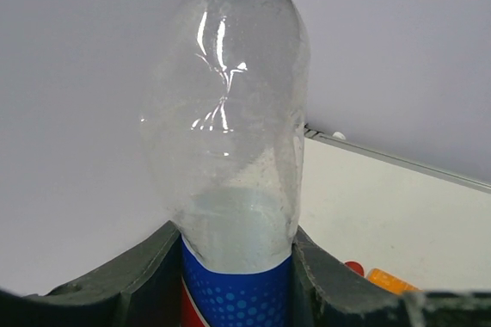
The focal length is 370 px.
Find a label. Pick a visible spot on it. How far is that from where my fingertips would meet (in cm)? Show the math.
Where the fingertips would meet: at (236, 219), depth: about 14.9 cm
Label: at (234, 315), depth: about 9.1 cm
Ahead = object depth - fingertip depth = 9.1 - 14.9 = -5.8 cm
Right of the fingertips: about 0.1 cm
Down from the fingertips: about 1.7 cm
Total distance = sqrt(ahead^2 + right^2 + down^2) = sqrt((-5.8)^2 + 0.1^2 + 1.7^2) = 6.0 cm
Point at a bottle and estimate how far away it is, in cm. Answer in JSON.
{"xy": [222, 121], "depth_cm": 8.5}
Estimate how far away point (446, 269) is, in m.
0.609
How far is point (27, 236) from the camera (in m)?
0.626
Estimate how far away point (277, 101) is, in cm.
8.9
